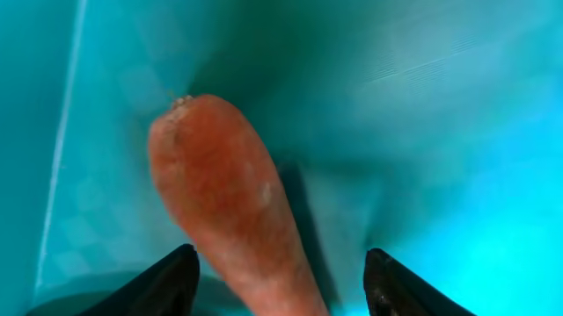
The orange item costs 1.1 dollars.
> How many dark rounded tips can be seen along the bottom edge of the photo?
There are two dark rounded tips along the bottom edge.
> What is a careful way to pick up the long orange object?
Squeeze it gently across its narrow sides so it does not roll or slip.
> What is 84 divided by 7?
It is 12.
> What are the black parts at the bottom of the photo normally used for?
They are normally used for grasping and holding things.
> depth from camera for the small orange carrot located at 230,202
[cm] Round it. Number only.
7
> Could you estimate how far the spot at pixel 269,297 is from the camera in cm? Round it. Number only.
8
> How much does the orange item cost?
The orange item costs 1.1 dollars.
